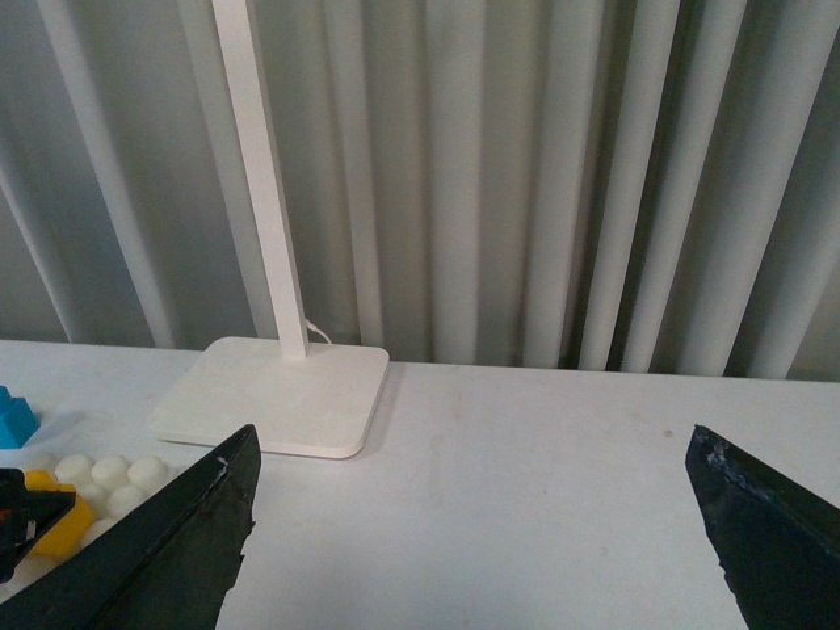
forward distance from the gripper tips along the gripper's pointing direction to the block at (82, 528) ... 16.0 cm.
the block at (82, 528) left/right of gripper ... Left.
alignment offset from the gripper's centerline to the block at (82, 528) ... Left: 24.1 cm / down: 23.2 cm.
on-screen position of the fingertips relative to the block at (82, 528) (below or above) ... Above.
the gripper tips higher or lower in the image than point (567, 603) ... Higher.
